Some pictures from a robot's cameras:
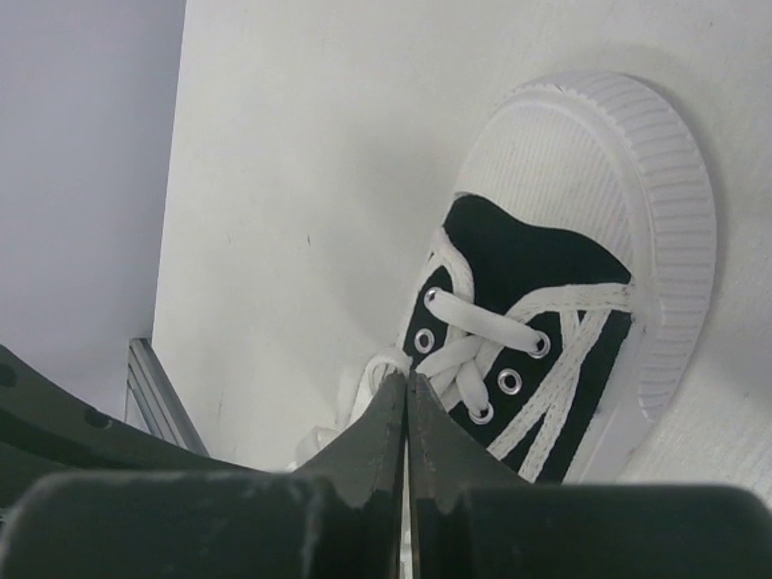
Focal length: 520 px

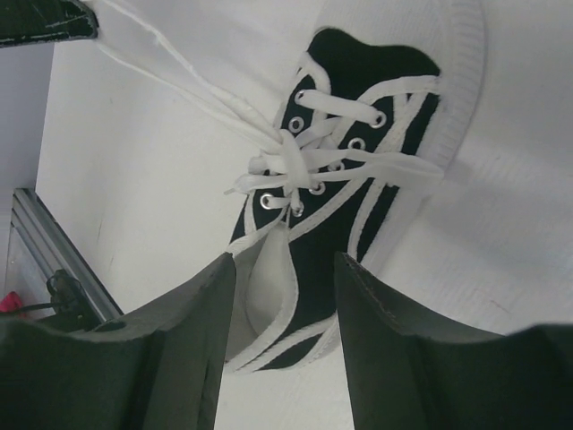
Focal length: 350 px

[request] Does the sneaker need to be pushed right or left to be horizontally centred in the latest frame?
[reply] Left.
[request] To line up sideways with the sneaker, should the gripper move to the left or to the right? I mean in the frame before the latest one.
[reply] Right.
